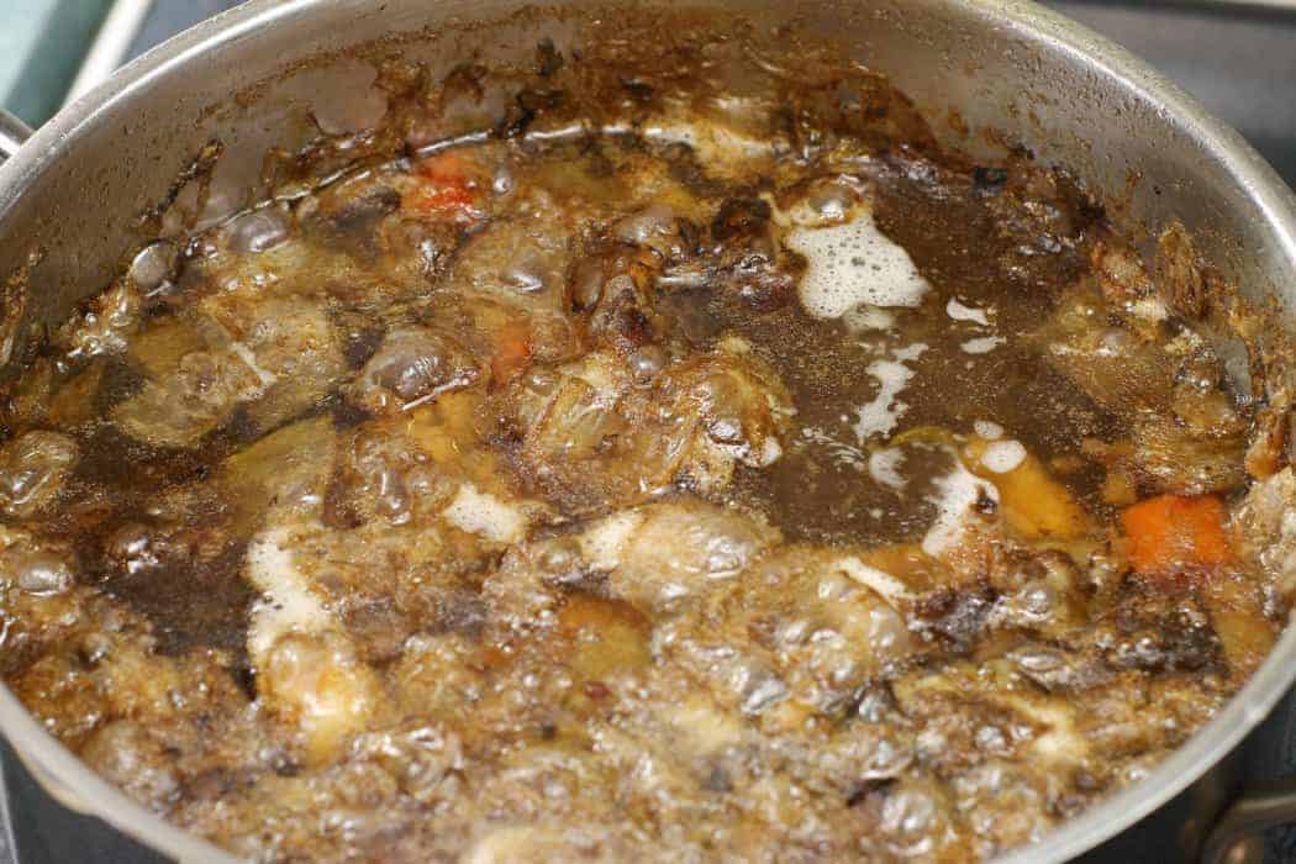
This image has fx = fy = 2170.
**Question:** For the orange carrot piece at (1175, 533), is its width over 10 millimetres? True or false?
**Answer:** True.

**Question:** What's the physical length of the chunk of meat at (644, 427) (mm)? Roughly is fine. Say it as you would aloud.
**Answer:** Sixty millimetres.

